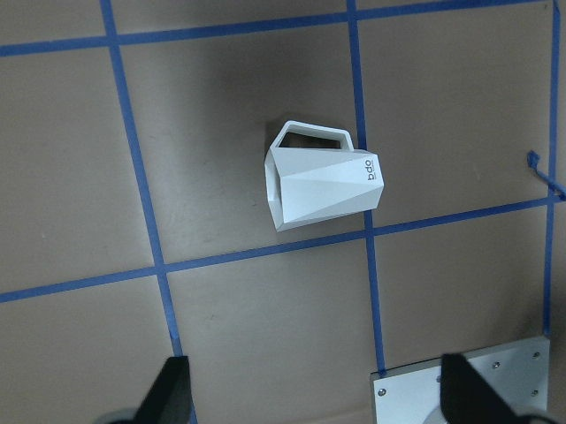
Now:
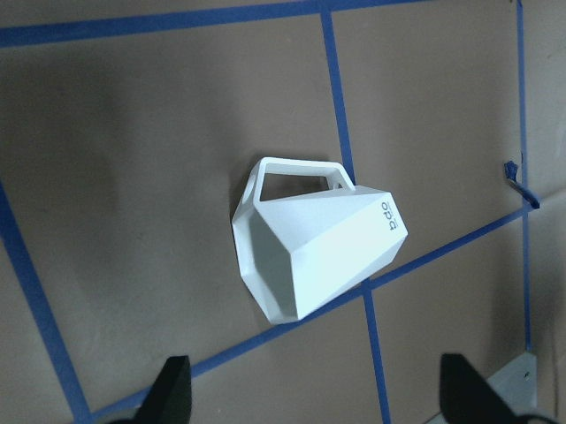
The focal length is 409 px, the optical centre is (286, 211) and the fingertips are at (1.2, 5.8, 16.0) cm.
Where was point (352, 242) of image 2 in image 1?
[332, 181]
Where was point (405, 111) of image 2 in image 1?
[420, 98]
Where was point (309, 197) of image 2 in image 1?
[312, 149]
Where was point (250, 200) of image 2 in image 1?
[271, 146]
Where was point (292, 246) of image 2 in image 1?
[283, 173]
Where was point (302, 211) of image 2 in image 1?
[300, 155]
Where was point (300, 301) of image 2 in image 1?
[285, 212]
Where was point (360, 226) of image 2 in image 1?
[342, 172]
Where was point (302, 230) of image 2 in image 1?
[295, 166]
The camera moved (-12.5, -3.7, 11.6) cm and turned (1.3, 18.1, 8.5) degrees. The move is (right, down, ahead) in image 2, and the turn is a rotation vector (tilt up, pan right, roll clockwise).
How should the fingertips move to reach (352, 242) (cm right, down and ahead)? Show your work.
Match in image 1: (332, 181)
Lens distortion: small
Without the rotation = (332, 181) rotated by (-1.3, -18.1, -8.5) degrees = (198, 193)
Shift in x = 198 − 352 = -154 px
Pixels from centre = 198 − 286 = -88 px
Depth = (focal length × move right − pixels from centre × move ahead) / shift = (409 × (-12.5) − (-88) × 11.6) / (-154) = (-5112.5 − (-1020.8)) / (-154) = -4091.7 / (-154) = 26.6 cm
Right of the camera = (x − centre x) × depth / focal length = (352 − 286) × 26.6 / 409 = 4.3 cm
Down from the camera = (y − centre y) × depth / focal length = (242 − 211) × 26.6 / 409 = 2.0 cm
From the fingertips = (right, down, depth) − fingertips = (4.3, 2.0, 26.6) − (1.2, 5.8, 16.0) = (3.1, -3.8, 10.6) cm
Would closing now pinch that exact spot? no
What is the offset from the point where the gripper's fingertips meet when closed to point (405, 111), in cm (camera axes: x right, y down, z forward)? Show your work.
Match in image 1: (420, 98)
Lens distortion: small
Without the rotation = (420, 98) rotated by (-1.3, -18.1, -8.5) degrees = (270, 104)
Shift in x = 270 − 405 = -135 px
Pixels from centre = 270 − 286 = -16 px
Depth = (focal length × move right − pixels from centre × move ahead) / shift = (409 × (-12.5) − (-16) × 11.6) / (-135) = (-5112.5 − (-185.6)) / (-135) = -4926.9 / (-135) = 36.5 cm
Right of the camera = (x − centre x) × depth / focal length = (405 − 286) × 36.5 / 409 = 10.6 cm
Down from the camera = (y − centre y) × depth / focal length = (111 − 211) × 36.5 / 409 = -8.9 cm
From the fingertips = (right, down, depth) − fingertips = (10.6, -8.9, 36.5) − (1.2, 5.8, 16.0) = (9.4, -14.7, 20.5) cm
Would closing now pinch that exact spot? no
